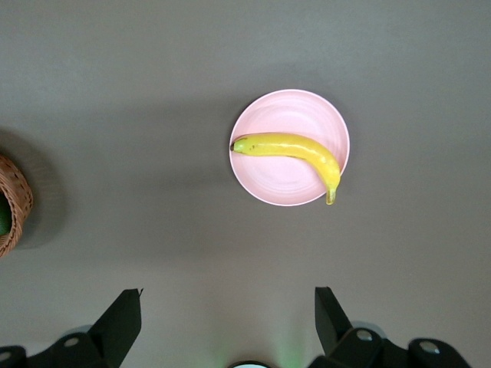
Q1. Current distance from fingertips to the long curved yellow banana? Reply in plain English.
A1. That's about 13.6 in.

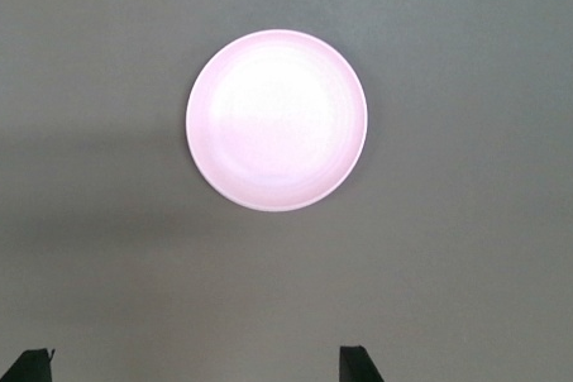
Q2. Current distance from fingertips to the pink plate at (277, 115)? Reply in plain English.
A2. That's about 16.1 in.

